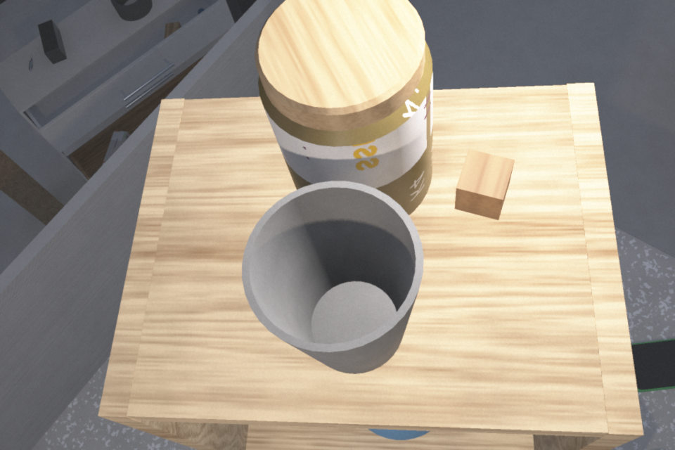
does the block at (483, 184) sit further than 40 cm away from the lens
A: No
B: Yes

A

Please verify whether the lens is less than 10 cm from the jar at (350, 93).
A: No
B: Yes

A

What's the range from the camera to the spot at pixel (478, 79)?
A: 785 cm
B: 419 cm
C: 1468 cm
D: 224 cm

D

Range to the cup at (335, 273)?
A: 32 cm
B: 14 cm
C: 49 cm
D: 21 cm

A

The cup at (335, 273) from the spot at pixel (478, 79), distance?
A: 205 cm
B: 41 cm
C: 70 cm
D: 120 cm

A

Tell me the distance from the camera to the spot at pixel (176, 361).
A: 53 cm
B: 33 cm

B

